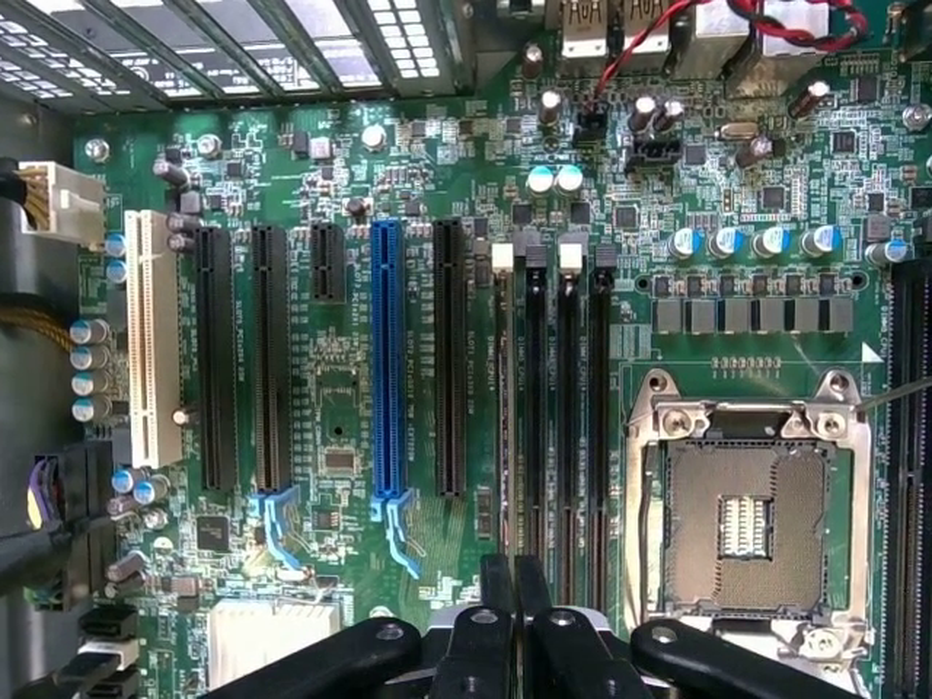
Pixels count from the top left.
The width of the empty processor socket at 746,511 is 4.9 cm.
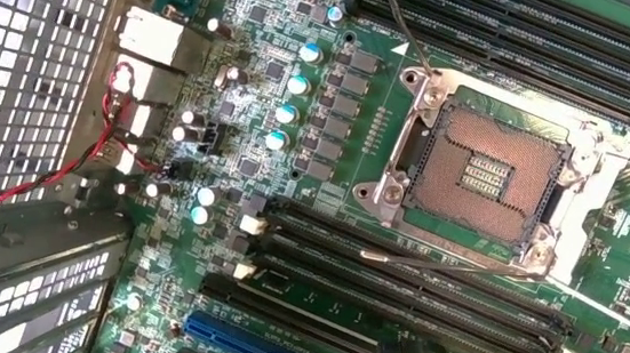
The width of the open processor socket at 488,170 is 8.7 cm.
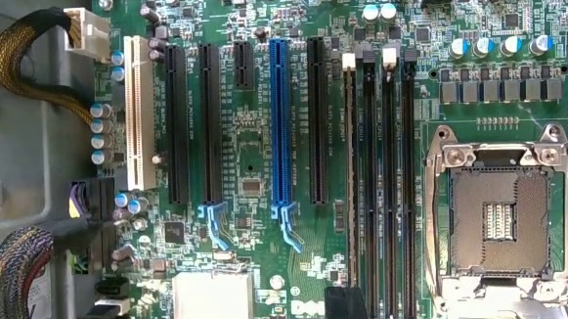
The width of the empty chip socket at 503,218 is 4.9 cm.
